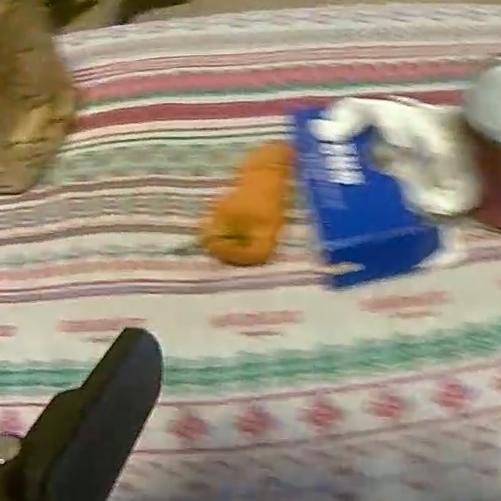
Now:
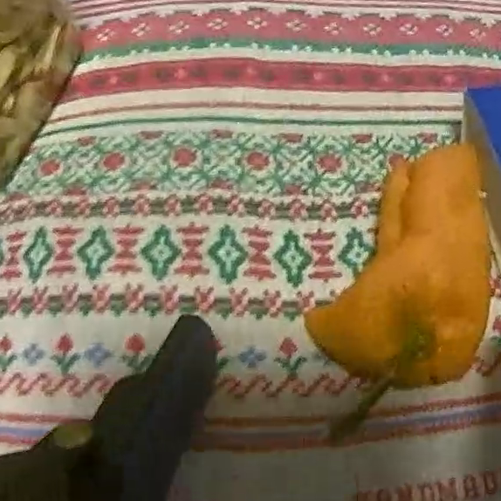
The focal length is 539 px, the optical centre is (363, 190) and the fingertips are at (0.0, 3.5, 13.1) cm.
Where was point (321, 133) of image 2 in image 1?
[217, 142]
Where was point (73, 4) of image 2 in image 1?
[74, 73]
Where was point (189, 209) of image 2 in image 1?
[140, 184]
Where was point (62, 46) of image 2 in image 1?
[71, 101]
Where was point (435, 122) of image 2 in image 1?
[285, 132]
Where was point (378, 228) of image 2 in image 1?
[238, 190]
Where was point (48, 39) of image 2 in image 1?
[63, 98]
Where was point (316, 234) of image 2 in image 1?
[207, 194]
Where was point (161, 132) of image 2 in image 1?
[126, 146]
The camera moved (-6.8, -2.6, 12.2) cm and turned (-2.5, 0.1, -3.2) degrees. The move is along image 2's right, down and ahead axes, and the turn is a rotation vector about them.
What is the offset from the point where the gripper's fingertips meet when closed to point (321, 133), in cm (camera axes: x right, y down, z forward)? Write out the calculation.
In image 1: (217, 142)
Lens distortion: too large to triangulate
Depth by eye ≈ 16.5 cm
Right of the camera = (x − centre x) × depth ÷ focal length = (321 − 363) × 16.5 ÷ 539 = -1.3 cm
Down from the camera = (y − centre y) × depth ÷ focal length = (133 − 190) × 16.5 ÷ 539 = -1.7 cm
From the fingertips = (right, down, depth) − fingertips = (-1.3, -1.7, 16.5) − (0.0, 3.5, 13.1) = (-1.3, -5.2, 3.4) cm
Would the fingertips close on that exact spot? no
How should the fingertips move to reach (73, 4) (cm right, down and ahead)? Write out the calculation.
In image 1: (74, 73)
Lens distortion: large, but it mostly cancels out here
Corrected for the turn = (74, 73) rotated by (2.5, -0.1, 3.2) degrees = (77, 32)
Shift in y = 32 − 4 = 28 px
Pixels from centre = 32 − 190 = -158 px
Depth = (focal length × move down − pixels from centre × move ahead) ÷ shift = (539 × (-2.6) − (-158) × 12.2) ÷ 28 = (-1401.4 − (-1927.6)) ÷ 28 = 526.2 ÷ 28 = 18.8 cm
Right of the camera ≈ -11.8 cm
Down from the camera ≈ -7.7 cm
From the fingertips = (right, down, depth) − fingertips = (-11.8, -7.7, 18.8) − (0.0, 3.5, 13.1) = (-11.8, -11.2, 5.7) cm
Would the fingertips close on that exact spot? no
